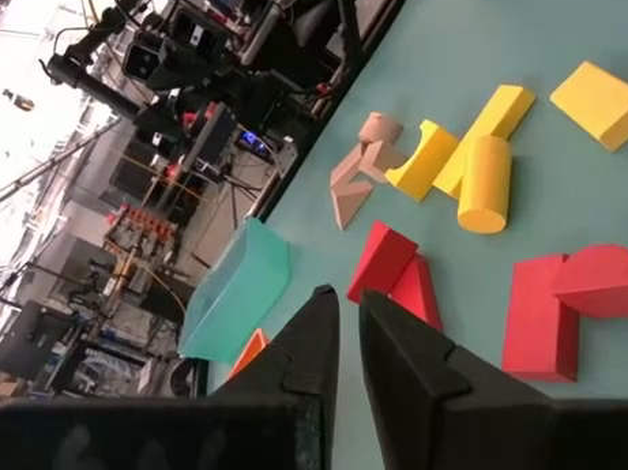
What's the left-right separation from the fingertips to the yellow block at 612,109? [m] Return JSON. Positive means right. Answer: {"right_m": 0.13}
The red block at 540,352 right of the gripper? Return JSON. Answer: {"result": true}
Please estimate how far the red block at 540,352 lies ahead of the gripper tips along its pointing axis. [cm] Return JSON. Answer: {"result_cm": 6}
